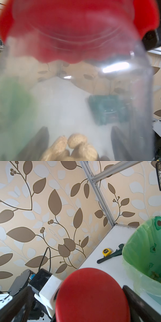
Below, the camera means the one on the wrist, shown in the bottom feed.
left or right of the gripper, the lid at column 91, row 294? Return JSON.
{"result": "right"}

